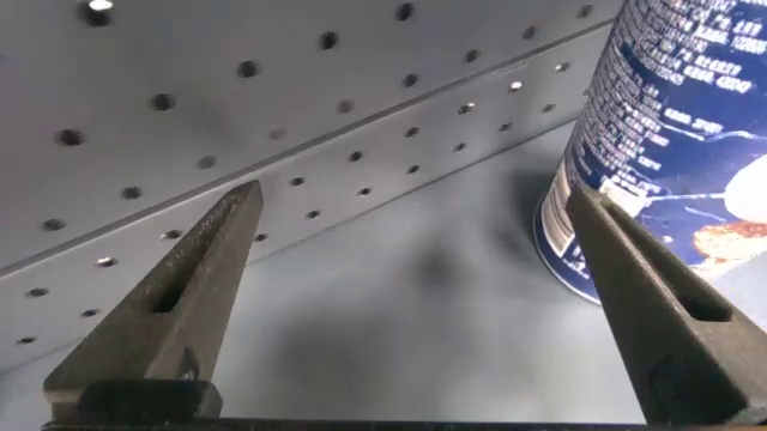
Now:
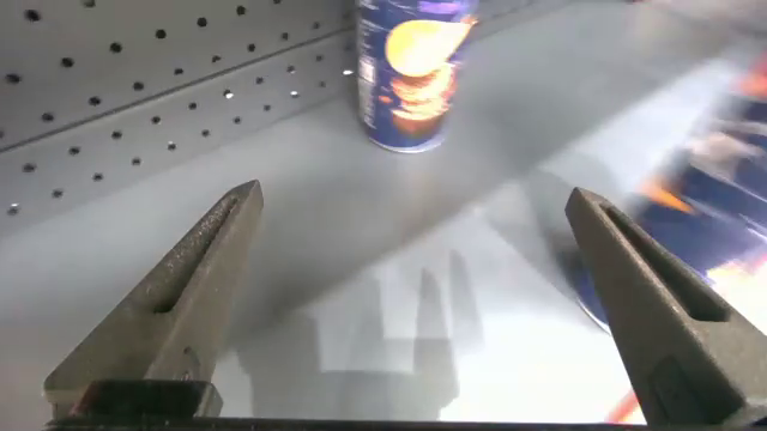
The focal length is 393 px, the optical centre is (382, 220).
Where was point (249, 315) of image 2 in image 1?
out of view
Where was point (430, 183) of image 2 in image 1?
hidden
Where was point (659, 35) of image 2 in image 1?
out of view
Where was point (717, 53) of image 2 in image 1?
out of view
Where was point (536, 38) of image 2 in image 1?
out of view
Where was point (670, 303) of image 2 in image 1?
on the gripper
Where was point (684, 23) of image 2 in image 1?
out of view
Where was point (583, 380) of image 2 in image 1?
out of view
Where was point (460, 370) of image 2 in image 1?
out of view
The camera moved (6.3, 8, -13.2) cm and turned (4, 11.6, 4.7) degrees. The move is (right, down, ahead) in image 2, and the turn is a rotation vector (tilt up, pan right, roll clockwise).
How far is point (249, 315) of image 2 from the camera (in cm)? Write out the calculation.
Same point in image 1: out of view, so can't triangulate
Depth ≈ 21.3 cm
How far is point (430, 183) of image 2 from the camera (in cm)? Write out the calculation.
Same point in image 1: hidden, so can't triangulate
Depth ≈ 28.5 cm
